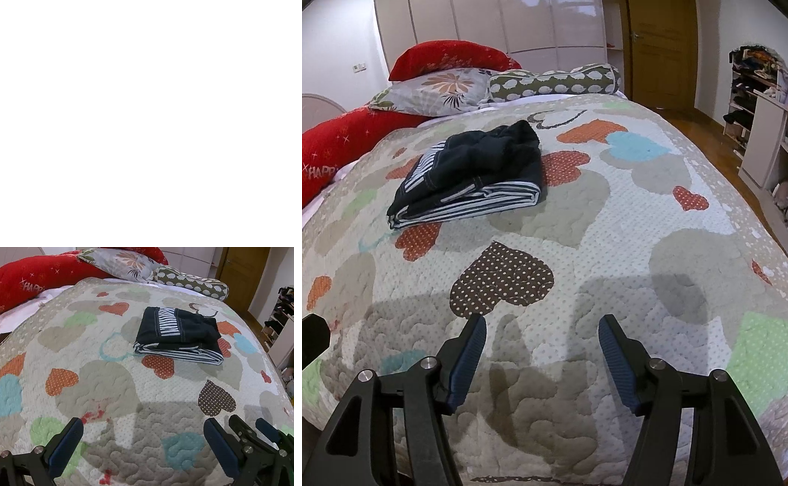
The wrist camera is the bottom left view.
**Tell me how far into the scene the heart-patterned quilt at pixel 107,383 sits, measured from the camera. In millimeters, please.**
around 211mm

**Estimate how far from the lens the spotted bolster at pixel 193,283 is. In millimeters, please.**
around 635mm

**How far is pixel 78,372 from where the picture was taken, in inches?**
around 8.6in

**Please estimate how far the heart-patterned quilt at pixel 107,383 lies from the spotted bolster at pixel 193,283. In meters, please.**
around 0.703m

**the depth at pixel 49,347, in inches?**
around 10.0in

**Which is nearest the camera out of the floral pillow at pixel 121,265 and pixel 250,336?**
pixel 250,336

